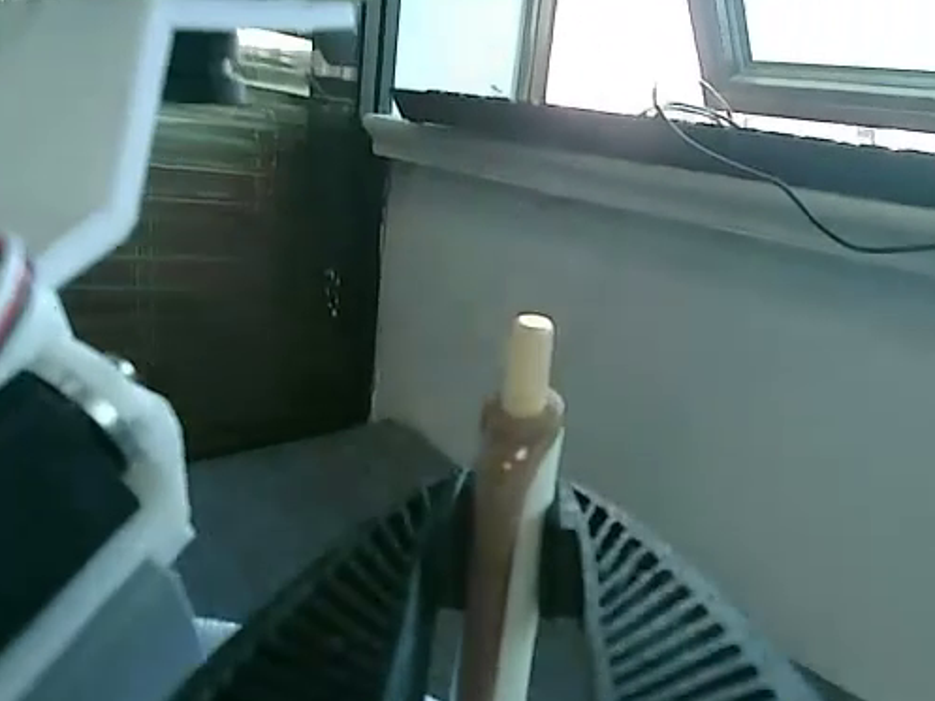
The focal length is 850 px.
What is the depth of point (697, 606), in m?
0.10
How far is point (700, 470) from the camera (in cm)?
53.3
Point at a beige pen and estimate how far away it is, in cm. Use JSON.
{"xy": [523, 420], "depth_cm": 11.8}
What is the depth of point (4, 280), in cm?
10.0
